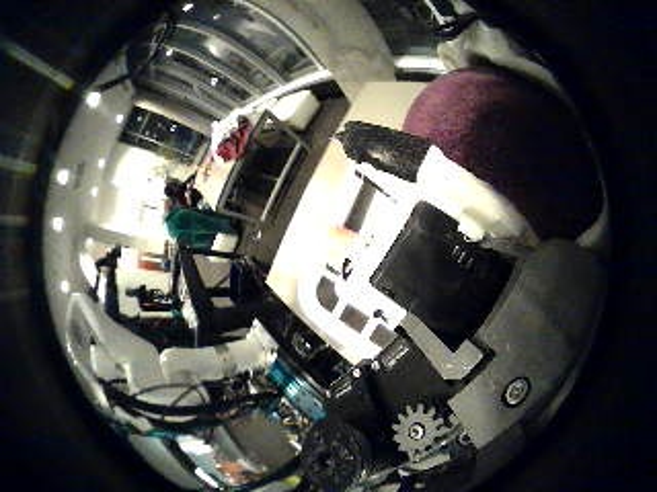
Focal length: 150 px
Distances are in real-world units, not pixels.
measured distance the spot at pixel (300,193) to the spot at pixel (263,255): 787 mm.
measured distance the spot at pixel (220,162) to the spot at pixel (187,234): 995 mm.
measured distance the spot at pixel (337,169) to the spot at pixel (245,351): 646 mm.
